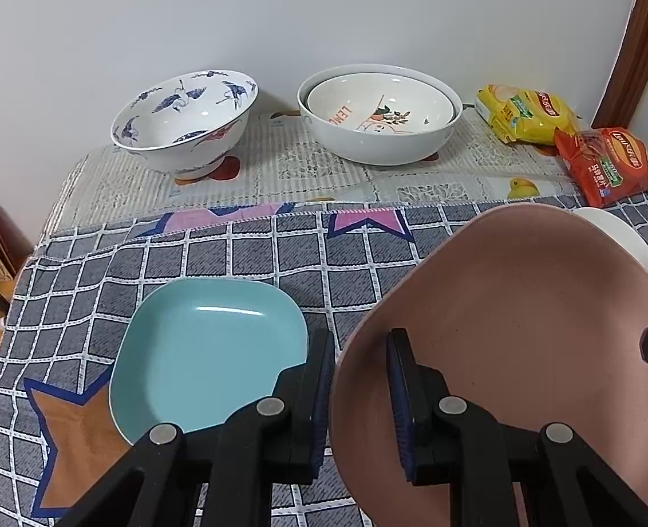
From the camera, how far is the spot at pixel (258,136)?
441 mm
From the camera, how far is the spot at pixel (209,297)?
271 mm
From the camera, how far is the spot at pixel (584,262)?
124 mm
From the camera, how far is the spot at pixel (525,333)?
131 mm
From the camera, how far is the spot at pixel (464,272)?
133 mm
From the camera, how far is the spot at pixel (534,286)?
136 mm
